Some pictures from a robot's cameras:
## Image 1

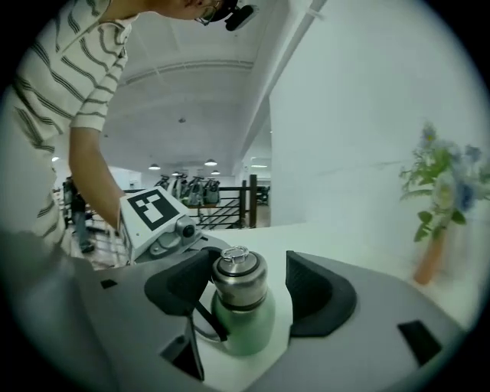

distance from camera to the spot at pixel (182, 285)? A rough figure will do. It's about 5 centimetres away.
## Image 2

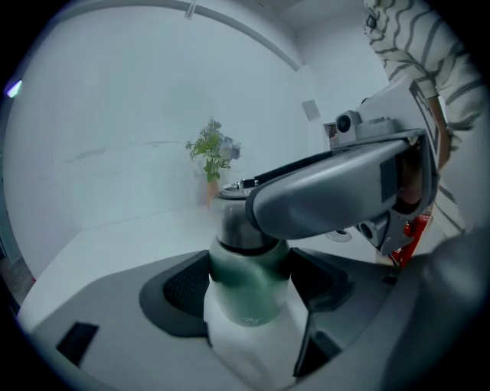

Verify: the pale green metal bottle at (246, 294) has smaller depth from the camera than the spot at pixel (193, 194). yes
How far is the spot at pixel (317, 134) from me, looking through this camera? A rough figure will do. Looks like 116 centimetres.
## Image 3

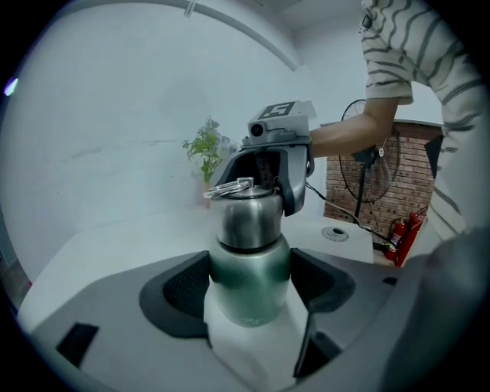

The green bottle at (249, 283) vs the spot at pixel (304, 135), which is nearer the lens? Looks like the green bottle at (249, 283).
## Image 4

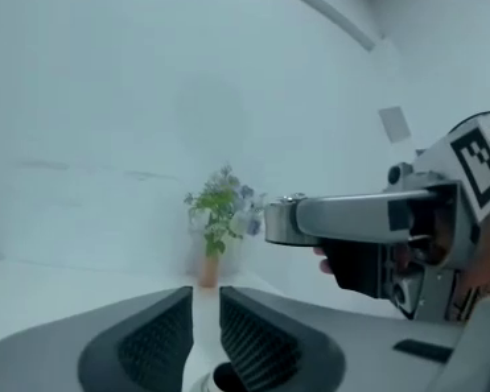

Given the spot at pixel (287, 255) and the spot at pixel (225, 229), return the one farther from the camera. That would be the spot at pixel (287, 255).
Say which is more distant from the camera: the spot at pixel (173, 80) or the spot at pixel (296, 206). That would be the spot at pixel (173, 80).
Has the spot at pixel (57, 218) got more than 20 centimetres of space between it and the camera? yes
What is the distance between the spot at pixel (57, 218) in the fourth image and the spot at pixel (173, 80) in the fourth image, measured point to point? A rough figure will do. Roughly 54 centimetres in a straight line.
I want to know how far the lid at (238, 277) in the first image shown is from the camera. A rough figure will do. It's about 7 centimetres away.
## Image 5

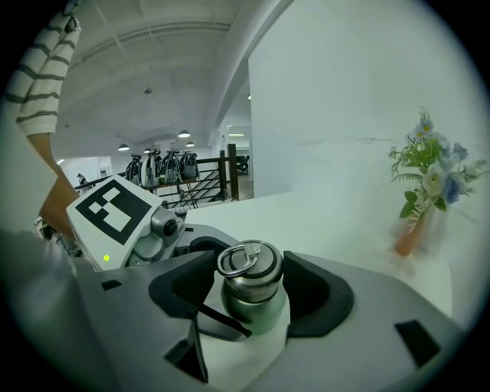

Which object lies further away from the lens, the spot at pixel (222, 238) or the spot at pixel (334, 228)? The spot at pixel (334, 228).
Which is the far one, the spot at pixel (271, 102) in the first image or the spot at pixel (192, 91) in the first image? The spot at pixel (192, 91) in the first image is the farther one.
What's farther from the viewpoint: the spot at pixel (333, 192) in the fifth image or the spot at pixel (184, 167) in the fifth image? Farther: the spot at pixel (184, 167) in the fifth image
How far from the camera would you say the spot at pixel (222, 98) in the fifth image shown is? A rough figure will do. 190 centimetres.
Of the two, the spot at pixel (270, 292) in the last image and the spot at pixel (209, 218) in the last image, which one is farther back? My answer is the spot at pixel (209, 218) in the last image.
